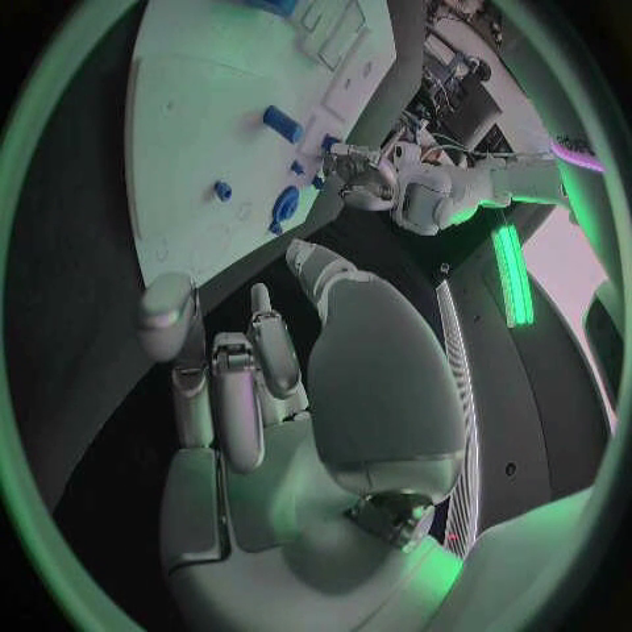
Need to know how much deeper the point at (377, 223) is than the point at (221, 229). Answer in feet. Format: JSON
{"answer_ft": 7.1}

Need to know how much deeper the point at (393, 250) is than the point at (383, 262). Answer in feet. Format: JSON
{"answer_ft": 1.0}

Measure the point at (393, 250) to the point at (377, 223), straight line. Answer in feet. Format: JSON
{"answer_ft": 1.4}

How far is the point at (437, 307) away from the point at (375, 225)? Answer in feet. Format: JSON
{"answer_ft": 4.5}

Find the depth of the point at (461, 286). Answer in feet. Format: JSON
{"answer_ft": 6.9}

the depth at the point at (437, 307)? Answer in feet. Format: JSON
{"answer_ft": 7.5}

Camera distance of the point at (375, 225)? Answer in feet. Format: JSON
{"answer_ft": 7.5}

